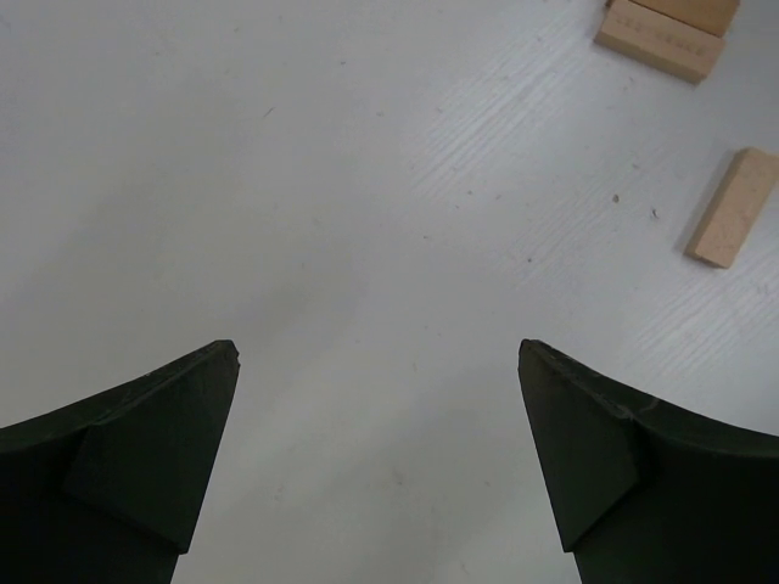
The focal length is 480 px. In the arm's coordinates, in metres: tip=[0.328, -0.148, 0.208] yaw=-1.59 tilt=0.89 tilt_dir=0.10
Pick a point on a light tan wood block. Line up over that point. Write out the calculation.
Light tan wood block: pixel (639, 33)
Spot straight below the gripper: (424, 317)
Gap right in the image ≈ 0.140 m
Gap up in the image ≈ 0.184 m
Image right, in the arm's axes = (cos(yaw), sin(yaw)) = (cos(-1.59), sin(-1.59)) = (-0.019, -1.000)
Image up, in the arm's axes = (-sin(yaw), cos(yaw)) = (1.000, -0.019)
Move = gap right × image right + gap up × image up = 0.140 × (-0.019, -1.000) + 0.184 × (1.000, -0.019) = (0.181, -0.143) m
New position = tip + move = (0.328, -0.148) + (0.181, -0.143) = (0.509, -0.291) m
Distance to move = √(0.181² + (-0.143)²) = 0.231 m
Lined up already (within 0.02 m)? 0.231 ≥ 0.02, so no
